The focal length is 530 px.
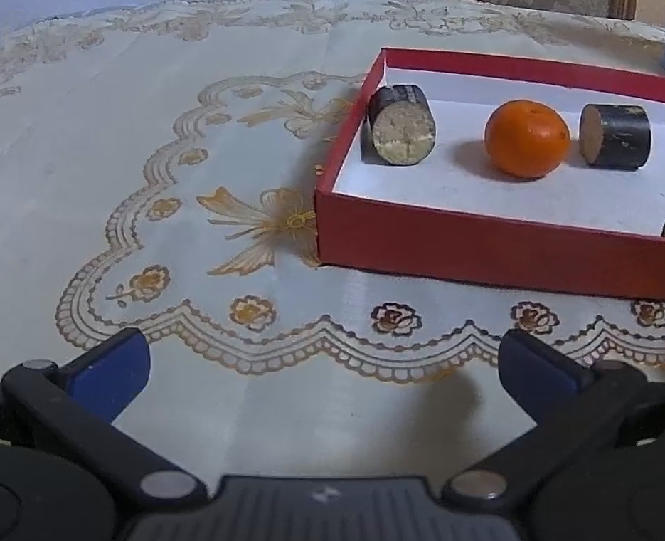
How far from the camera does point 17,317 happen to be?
0.19 metres

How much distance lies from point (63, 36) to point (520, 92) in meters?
0.52

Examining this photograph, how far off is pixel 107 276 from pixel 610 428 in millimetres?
195

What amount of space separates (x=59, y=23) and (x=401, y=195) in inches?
23.63

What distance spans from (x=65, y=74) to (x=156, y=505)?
472mm

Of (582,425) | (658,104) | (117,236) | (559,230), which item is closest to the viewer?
(582,425)

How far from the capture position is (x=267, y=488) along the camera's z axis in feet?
0.21

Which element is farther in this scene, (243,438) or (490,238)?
(490,238)

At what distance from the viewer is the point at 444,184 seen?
259mm

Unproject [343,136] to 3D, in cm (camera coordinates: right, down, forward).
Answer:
(0.5, -6.1, 23.6)

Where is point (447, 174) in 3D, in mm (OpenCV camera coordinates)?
(59, -49, 265)

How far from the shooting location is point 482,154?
0.915ft

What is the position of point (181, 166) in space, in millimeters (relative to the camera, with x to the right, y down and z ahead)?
(-83, -56, 279)

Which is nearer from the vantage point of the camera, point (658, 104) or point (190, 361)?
point (190, 361)

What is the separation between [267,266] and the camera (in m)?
0.21

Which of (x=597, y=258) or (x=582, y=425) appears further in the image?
(x=597, y=258)

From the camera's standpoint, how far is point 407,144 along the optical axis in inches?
10.47

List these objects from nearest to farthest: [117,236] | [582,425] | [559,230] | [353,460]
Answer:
[582,425] → [353,460] → [559,230] → [117,236]

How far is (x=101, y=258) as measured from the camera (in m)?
0.22

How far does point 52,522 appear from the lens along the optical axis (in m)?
0.05

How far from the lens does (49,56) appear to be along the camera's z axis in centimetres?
47.0

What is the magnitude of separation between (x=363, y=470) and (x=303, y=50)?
0.38 meters

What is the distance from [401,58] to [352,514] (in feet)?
1.05
